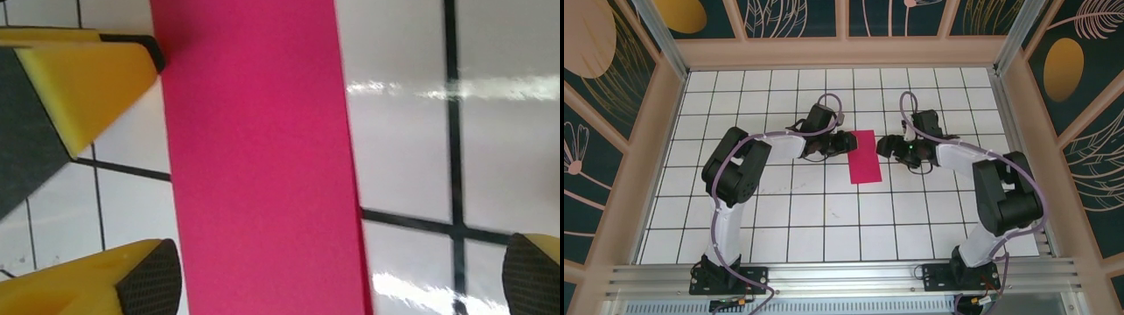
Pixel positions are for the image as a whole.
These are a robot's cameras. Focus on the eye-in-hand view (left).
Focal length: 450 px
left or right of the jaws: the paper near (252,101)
The side of the gripper that the paper near (252,101) is on is the left.
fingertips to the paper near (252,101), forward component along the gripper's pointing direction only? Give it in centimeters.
Moving straight along its axis, the tool tip reaches the level of the paper near (252,101) after 7.6 cm.
